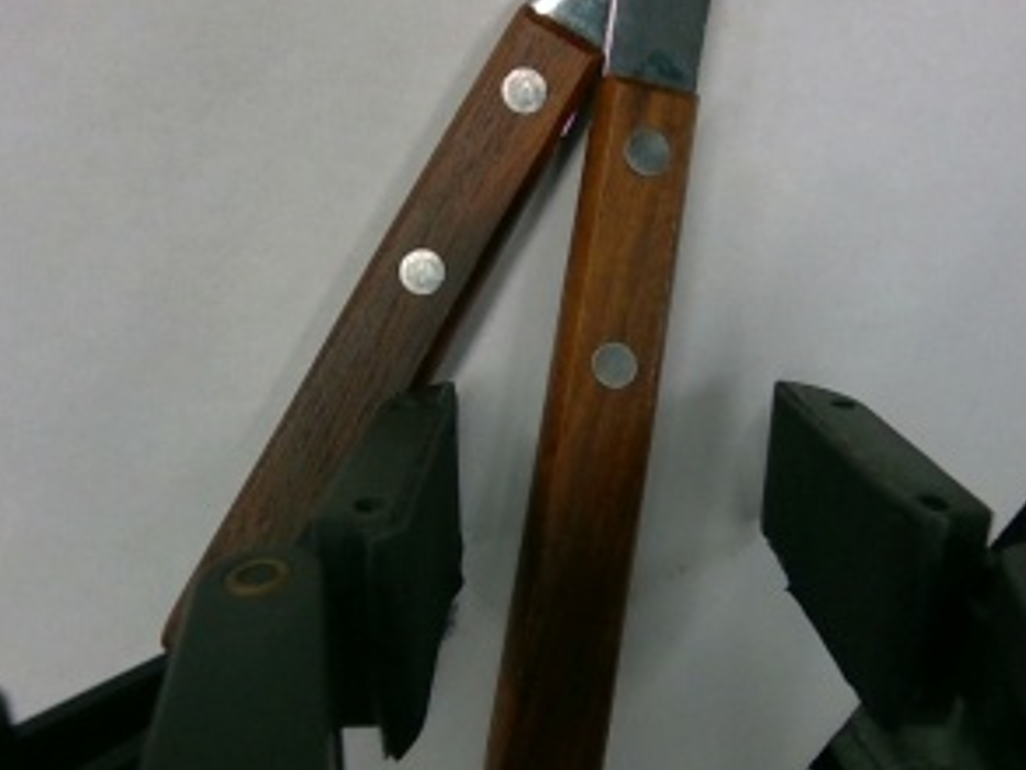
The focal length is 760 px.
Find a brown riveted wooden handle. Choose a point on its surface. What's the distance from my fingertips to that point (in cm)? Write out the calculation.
Where the fingertips would meet: at (617, 439), depth ≈ 11.4 cm
Brown riveted wooden handle: at (555, 687), depth ≈ 10.3 cm
Forward = object depth − fingertip depth = 10.3 − 11.4 = -1.1 cm
Right of the fingertips ≈ -0.9 cm
Down from the fingertips ≈ 3.3 cm
Distance = √(forward² + right² + down²) = √((-1.1)² + (-0.9)² + 3.3²) = 3.6 cm
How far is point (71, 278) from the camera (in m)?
0.107
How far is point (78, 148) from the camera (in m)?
0.106
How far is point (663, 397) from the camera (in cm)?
11.1
